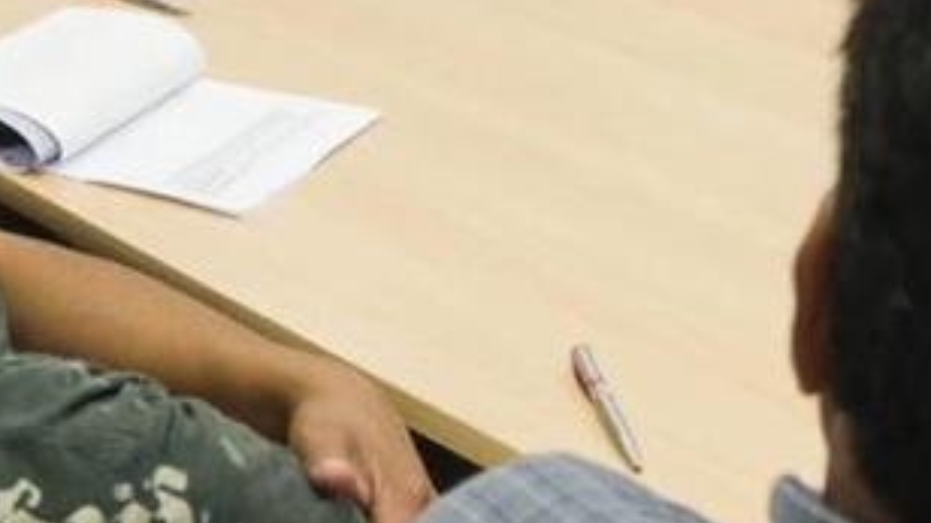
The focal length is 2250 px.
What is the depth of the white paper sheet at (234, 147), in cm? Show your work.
Edges: (55, 172), (376, 113)
Real size ≈ 26.7 cm
Size in the image = √((376 - 55)² + (172 - 113)²) = 326 px
Depth = focal length × real size / size in the image = 2250 × 26.7 / 326 = 184.3 cm
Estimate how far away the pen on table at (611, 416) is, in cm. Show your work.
Edges: (576, 344), (641, 473)
Real size ≈ 9.5 cm
Size in the image = √((641 - 576)² + (473 - 344)²) = 144 px
Depth = focal length × real size / size in the image = 2250 × 9.5 / 144 = 148.4 cm
